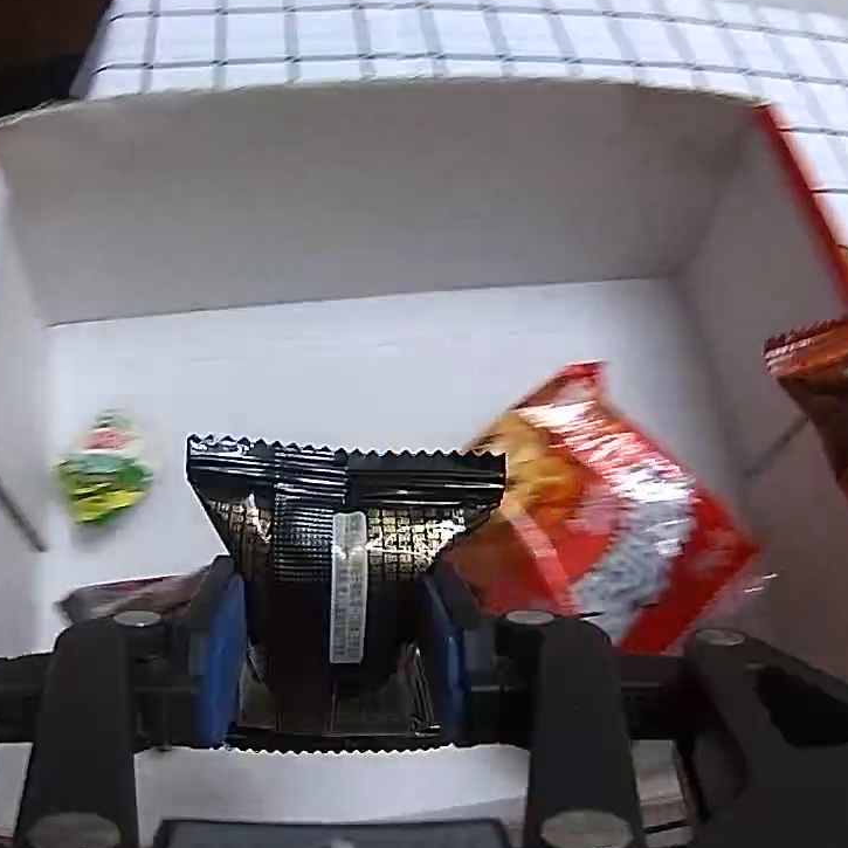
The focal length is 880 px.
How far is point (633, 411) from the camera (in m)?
0.33
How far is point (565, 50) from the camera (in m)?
0.46
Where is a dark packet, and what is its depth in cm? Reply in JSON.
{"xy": [330, 537], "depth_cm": 14.1}
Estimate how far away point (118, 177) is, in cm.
28.7
